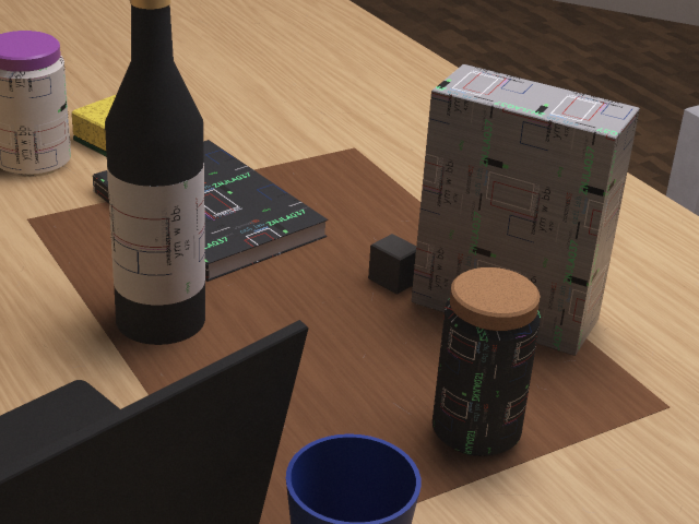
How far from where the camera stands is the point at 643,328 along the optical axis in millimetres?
1094

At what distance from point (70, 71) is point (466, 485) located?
2.681 feet

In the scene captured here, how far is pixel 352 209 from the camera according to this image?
4.083ft

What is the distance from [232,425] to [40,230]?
1.672 feet

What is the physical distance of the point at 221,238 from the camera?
3.760 ft

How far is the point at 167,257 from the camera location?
0.99 m

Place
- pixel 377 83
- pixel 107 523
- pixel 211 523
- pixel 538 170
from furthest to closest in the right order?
pixel 377 83 → pixel 538 170 → pixel 211 523 → pixel 107 523

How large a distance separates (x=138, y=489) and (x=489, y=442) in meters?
0.31

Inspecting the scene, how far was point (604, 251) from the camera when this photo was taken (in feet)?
3.39

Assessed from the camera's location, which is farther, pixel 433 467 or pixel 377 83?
pixel 377 83

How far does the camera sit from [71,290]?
43.14 inches

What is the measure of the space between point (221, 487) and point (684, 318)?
513mm

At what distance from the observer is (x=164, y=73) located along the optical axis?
0.93 m

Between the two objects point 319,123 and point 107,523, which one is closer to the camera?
point 107,523

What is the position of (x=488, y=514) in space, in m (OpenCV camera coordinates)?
(0.099, 0.180, 0.885)

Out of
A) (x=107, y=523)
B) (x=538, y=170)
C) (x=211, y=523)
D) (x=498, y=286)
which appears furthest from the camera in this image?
(x=538, y=170)

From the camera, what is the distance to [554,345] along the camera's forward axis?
3.466 feet

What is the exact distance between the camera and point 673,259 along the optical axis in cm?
119.6

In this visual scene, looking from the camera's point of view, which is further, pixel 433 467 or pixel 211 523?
pixel 433 467

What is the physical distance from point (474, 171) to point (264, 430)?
0.34 metres

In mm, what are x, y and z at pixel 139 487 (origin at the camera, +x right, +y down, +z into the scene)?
(-119, 128, 704)

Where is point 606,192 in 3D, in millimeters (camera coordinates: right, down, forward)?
(201, -54, 971)

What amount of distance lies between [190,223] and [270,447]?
25.8cm
